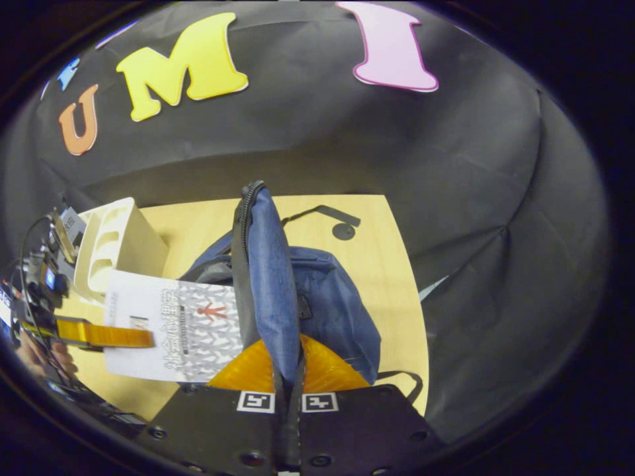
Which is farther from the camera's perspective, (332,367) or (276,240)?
(276,240)

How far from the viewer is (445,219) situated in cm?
59.1

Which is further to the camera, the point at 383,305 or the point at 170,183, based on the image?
the point at 170,183

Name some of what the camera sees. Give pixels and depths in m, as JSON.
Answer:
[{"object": "bag", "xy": [329, 305], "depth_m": 0.362}, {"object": "cream bookshelf", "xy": [126, 252], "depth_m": 0.314}]

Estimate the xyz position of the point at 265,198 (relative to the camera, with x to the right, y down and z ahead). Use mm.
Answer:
(-31, -28, 128)

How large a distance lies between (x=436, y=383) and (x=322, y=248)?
2.959 ft

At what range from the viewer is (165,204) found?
0.600 m

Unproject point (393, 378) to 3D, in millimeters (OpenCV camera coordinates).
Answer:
(150, 277, 297)

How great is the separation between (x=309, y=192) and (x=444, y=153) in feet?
1.291

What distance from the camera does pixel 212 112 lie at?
369 millimetres

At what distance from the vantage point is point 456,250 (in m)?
0.652

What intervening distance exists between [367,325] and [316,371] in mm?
281

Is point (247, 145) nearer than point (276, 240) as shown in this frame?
No

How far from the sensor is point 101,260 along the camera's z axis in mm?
278

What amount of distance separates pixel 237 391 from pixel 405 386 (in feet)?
1.247

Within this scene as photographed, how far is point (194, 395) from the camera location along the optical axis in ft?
0.167

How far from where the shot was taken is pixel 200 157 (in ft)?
1.490

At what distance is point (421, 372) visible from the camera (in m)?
0.300
